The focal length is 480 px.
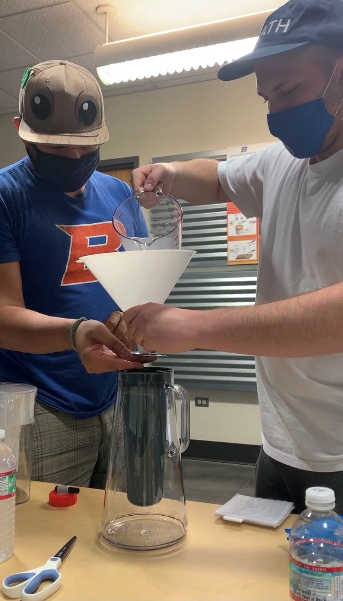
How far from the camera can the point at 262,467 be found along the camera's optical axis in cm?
114

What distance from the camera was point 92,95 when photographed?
1.23 metres

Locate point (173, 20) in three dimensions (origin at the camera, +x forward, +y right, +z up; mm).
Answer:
(2846, 11, 1669)

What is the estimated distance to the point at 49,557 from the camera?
748mm

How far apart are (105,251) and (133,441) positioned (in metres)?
0.63

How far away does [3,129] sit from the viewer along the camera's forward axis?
13.4 feet

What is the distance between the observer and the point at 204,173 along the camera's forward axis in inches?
49.5

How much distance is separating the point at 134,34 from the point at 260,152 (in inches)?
86.5

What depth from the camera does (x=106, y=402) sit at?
1.32m

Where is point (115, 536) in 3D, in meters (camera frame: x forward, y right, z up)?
(0.81, -0.10, -0.40)

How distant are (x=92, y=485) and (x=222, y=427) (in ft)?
7.23

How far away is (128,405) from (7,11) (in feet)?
9.01

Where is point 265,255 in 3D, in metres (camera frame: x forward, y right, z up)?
(1.10, 0.22, 0.10)

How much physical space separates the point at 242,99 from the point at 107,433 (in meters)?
2.82

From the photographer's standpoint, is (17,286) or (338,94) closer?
(338,94)

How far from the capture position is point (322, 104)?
0.97m

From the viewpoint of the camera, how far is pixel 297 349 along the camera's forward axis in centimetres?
74

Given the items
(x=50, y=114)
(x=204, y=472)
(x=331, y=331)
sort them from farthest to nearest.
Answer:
(x=204, y=472) > (x=50, y=114) > (x=331, y=331)

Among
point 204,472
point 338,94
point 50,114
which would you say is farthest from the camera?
point 204,472

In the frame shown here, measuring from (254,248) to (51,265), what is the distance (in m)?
2.30

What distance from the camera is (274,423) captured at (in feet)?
3.57

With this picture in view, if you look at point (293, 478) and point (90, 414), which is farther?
point (90, 414)

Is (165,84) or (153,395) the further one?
(165,84)
